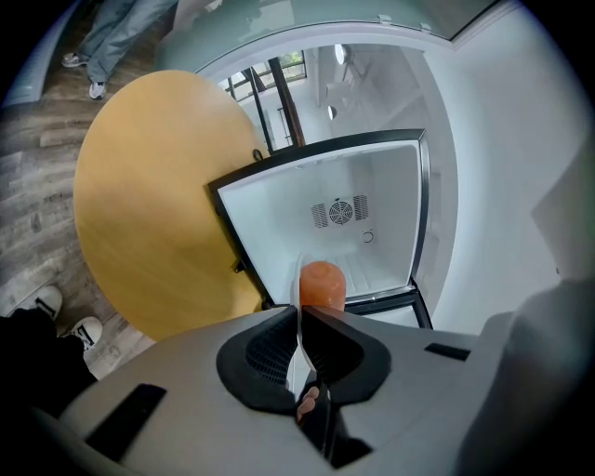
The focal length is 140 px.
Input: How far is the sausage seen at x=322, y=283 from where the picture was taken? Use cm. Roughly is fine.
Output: ~12 cm
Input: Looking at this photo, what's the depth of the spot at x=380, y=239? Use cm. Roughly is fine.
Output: ~46 cm
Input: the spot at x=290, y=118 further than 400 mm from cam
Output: yes
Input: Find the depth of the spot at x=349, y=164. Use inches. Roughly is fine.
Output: ~15 in
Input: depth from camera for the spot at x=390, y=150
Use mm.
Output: ~251 mm
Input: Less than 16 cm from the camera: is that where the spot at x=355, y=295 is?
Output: no
